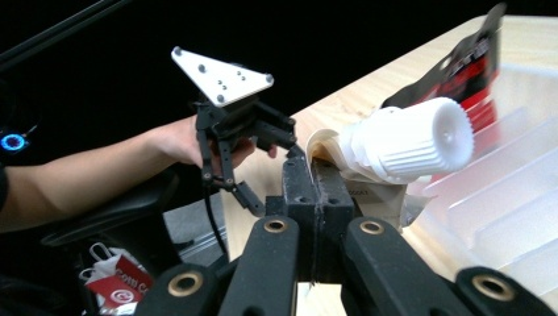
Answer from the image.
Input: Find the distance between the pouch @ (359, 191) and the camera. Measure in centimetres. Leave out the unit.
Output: 13
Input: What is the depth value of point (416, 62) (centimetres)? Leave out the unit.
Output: 52
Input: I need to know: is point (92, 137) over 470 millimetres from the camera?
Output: Yep
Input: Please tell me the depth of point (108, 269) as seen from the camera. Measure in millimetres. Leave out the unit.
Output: 1027
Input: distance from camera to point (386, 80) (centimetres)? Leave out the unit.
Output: 52
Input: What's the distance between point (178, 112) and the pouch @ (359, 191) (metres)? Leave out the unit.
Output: 1.10
